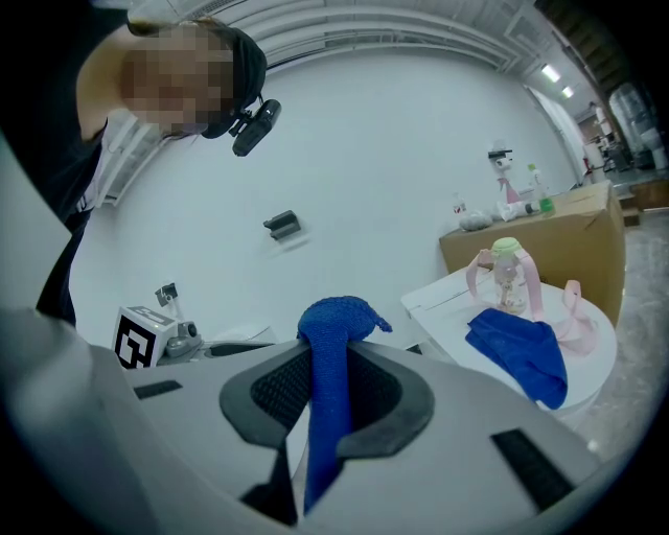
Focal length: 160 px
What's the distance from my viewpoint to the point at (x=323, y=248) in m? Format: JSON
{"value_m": 0.879}
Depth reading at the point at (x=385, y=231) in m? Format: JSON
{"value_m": 0.856}
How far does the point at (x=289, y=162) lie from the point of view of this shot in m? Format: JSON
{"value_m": 0.872}
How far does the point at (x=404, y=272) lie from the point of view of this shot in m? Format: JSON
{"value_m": 0.860}
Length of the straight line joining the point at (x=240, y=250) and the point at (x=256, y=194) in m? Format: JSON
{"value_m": 0.361}
